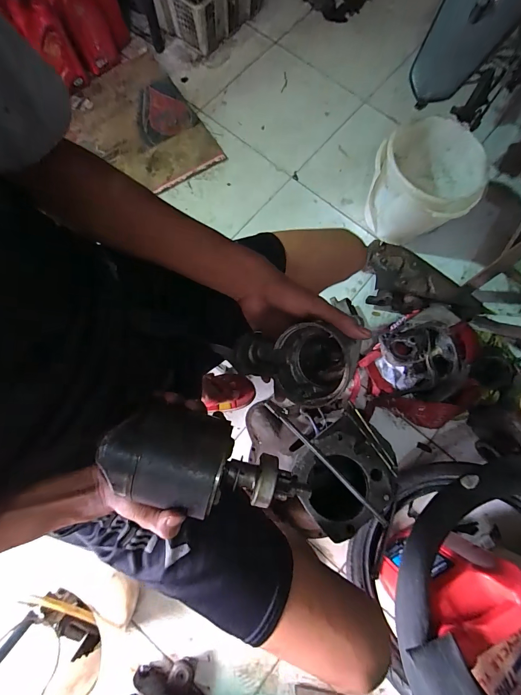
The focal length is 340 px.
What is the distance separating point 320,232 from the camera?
59.1cm

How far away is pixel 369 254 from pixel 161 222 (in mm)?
700

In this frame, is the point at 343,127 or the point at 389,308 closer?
the point at 389,308

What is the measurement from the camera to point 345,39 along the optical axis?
4.019 ft

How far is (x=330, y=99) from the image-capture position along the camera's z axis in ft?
3.568

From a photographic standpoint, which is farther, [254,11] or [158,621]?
[254,11]

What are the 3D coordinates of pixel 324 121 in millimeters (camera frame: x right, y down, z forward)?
(208, -731, 1090)

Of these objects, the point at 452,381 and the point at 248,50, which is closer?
the point at 452,381

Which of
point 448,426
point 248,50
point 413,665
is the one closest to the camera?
point 413,665

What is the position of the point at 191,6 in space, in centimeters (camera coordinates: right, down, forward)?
(-20.6, -101.4, 100.0)

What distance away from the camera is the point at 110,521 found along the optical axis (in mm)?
350

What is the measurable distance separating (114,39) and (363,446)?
136.1 cm

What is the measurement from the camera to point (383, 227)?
0.949 metres

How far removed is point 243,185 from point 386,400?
2.559 feet

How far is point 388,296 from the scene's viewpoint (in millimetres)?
879

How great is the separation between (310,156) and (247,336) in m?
0.925

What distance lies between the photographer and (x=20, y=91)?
23.1cm

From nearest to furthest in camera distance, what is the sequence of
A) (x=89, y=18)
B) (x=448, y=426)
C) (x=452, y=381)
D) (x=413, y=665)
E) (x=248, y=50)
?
(x=413, y=665) < (x=452, y=381) < (x=448, y=426) < (x=89, y=18) < (x=248, y=50)

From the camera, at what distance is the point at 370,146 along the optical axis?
107.8 centimetres

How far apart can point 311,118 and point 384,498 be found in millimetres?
1125

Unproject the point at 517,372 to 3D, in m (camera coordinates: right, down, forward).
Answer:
(0.631, 0.060, 0.827)

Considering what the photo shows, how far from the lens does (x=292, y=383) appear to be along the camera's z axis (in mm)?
389

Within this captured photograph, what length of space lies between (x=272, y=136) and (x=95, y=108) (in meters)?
0.583
